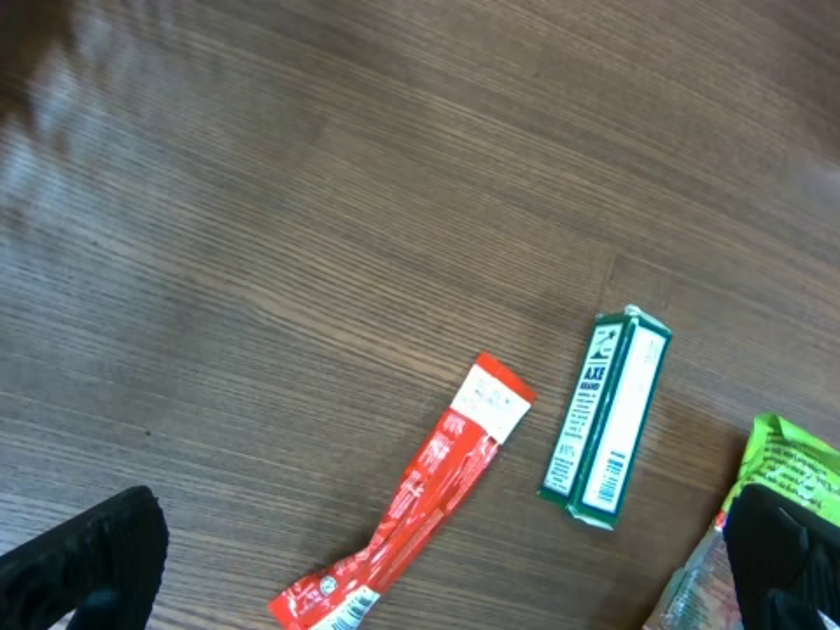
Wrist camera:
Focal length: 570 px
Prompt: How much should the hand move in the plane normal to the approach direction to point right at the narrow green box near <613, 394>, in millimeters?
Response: right: 75 mm, down: 74 mm

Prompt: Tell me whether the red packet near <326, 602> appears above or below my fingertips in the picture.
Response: below

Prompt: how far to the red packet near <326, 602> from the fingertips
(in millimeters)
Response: ~174 mm

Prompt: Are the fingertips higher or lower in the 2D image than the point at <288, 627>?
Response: higher

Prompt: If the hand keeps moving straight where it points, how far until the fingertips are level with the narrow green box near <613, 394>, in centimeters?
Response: ~14.7 cm

